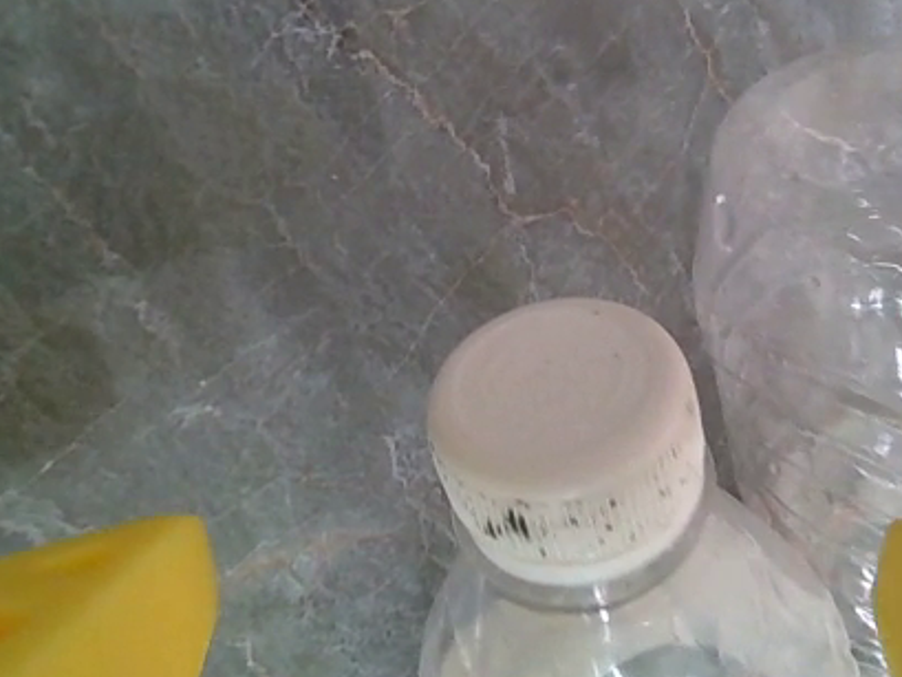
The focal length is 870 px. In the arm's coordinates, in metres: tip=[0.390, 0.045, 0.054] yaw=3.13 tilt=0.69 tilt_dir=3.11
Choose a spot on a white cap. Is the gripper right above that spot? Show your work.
White cap: pixel (565, 409)
Spot straight below the gripper: (541, 555)
Error right in the image ~ 0.008 m
Error up in the image ~ 0.013 m
Image right, in the arm's axes = (cos(yaw), sin(yaw)) = (cos(3.13), sin(3.13)) = (-1.000, 0.012)
Image up, in the arm's axes = (-sin(yaw), cos(yaw)) = (-0.012, -1.000)
Move = error right * image right + error up * image up = 0.008 * (-1.000, 0.012) + 0.013 * (-0.012, -1.000) = (-0.008, -0.013) m
Target = tip + move = (0.390, 0.045) + (-0.008, -0.013) = (0.382, 0.032) m
Distance to move = sqrt((-0.008)**2 + (-0.013)**2) = 0.015 m
Lined up (within 0.02 m)? 0.015 < 0.02, so yes
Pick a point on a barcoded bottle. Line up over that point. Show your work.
Barcoded bottle: pixel (623, 618)
Spot straight below the gripper: (541, 555)
Error right in the image ~ 0.011 m
Error up in the image ~ -0.016 m
Image right, in the arm's axes = (cos(yaw), sin(yaw)) = (cos(3.13), sin(3.13)) = (-1.000, 0.012)
Image up, in the arm's axes = (-sin(yaw), cos(yaw)) = (-0.012, -1.000)
Move = error right * image right + error up * image up = 0.011 * (-1.000, 0.012) + (-0.016) * (-0.012, -1.000) = (-0.011, 0.016) m
Target = tip + move = (0.390, 0.045) + (-0.011, 0.016) = (0.379, 0.061) m
Distance to move = sqrt((-0.011)**2 + 0.016**2) = 0.019 m
Lined up before the move (within 0.02 m)? 0.019 < 0.02, so yes
